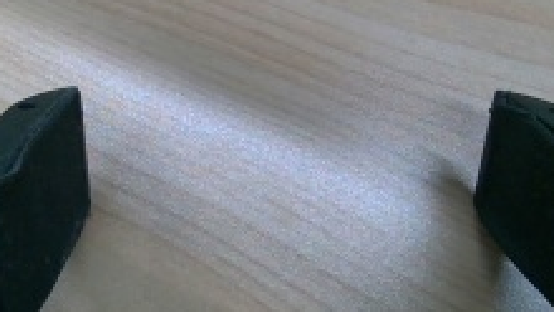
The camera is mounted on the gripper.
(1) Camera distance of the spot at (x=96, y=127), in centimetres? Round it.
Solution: 11 centimetres
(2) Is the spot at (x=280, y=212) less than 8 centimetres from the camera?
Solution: no
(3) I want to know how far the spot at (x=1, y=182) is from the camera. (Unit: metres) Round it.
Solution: 0.06 metres
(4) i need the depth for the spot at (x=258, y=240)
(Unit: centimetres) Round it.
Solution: 10 centimetres
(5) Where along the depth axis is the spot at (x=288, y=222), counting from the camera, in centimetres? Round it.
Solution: 10 centimetres
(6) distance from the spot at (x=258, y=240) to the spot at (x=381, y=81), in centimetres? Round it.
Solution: 4 centimetres
